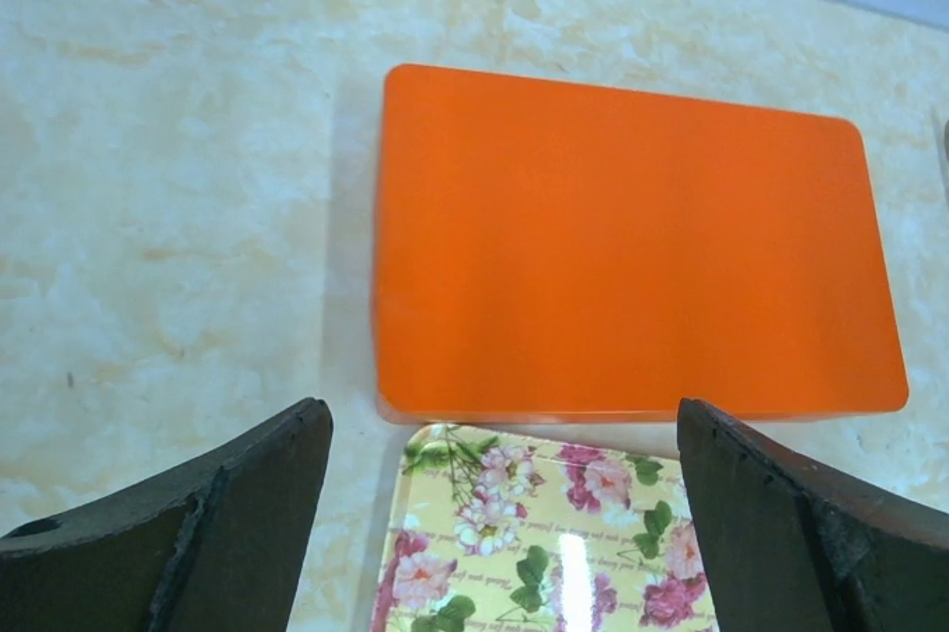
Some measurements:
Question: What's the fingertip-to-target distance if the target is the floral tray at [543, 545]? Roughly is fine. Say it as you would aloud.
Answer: twenty-four centimetres

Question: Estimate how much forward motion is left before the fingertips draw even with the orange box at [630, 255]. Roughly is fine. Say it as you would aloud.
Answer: eighteen centimetres

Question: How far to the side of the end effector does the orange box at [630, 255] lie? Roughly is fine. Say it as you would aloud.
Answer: seven centimetres to the right

